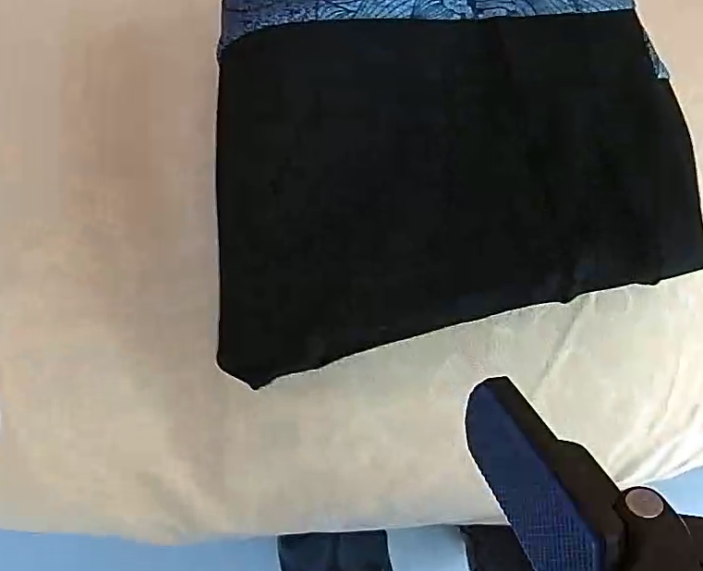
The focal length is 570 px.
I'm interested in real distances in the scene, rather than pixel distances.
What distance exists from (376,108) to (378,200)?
48 mm

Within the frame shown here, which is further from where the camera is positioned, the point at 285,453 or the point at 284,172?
the point at 285,453

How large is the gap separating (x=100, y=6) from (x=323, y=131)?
0.241 meters

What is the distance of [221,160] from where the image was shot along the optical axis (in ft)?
0.920

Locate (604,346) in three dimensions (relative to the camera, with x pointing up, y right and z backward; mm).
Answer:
(-44, 169, -352)

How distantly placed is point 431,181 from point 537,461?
8.23 inches

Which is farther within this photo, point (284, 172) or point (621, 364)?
point (621, 364)

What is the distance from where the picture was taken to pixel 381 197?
0.281 meters

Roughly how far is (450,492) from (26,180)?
1.177ft

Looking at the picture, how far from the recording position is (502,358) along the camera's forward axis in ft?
1.140

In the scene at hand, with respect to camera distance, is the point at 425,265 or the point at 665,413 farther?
the point at 665,413

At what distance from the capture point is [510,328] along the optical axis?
0.347 m

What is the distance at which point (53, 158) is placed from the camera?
1.145 feet

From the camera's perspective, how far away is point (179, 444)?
342 mm

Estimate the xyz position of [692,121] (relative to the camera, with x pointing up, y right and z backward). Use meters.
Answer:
(0.113, 0.272, -0.373)

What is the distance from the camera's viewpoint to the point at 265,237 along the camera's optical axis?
0.274 metres

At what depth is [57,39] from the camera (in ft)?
1.190

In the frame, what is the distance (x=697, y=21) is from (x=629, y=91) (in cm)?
20.5

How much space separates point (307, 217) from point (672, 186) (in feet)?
0.689

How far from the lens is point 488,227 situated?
0.284m

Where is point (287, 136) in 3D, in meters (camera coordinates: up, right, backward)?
(0.074, -0.031, -0.276)
